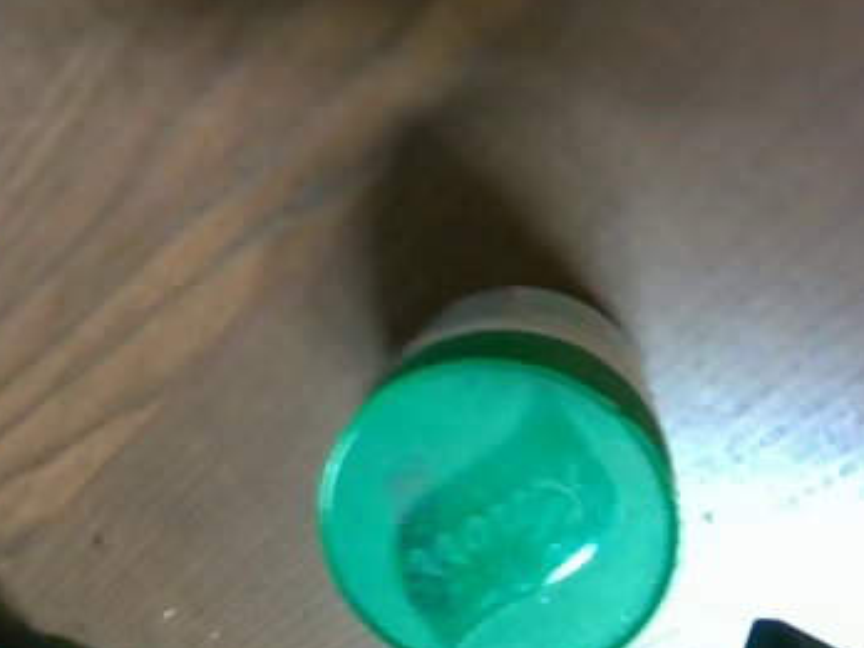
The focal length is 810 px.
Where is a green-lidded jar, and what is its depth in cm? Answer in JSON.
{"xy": [497, 497], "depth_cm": 14.5}
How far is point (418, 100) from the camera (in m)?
0.208
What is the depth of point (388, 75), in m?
0.208
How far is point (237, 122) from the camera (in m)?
0.223
